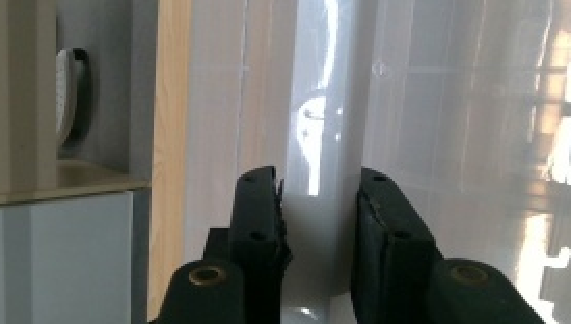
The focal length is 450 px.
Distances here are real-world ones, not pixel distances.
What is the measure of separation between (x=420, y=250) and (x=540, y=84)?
0.226 m

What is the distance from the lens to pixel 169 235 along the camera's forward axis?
0.507m

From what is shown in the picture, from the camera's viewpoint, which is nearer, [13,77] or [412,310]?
[412,310]

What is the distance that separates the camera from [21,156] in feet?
4.192

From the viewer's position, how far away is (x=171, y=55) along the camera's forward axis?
487mm

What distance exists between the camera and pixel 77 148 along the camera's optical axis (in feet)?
6.328

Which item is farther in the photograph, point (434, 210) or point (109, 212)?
point (109, 212)

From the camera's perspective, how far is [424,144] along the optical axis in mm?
307

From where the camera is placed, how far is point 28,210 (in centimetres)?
127.5

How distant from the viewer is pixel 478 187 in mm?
286

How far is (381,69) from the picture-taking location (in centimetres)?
32.5

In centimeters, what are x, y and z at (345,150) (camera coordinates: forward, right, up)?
(9.5, 1.2, 0.2)

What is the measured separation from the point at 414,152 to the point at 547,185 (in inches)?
3.21

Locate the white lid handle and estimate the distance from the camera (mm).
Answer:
(320, 241), 99 mm

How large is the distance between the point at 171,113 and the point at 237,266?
437mm

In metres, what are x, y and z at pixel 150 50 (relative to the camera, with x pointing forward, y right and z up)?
(1.538, -0.464, 0.381)

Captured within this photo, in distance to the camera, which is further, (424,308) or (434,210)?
(434,210)

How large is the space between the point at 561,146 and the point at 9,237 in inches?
54.65
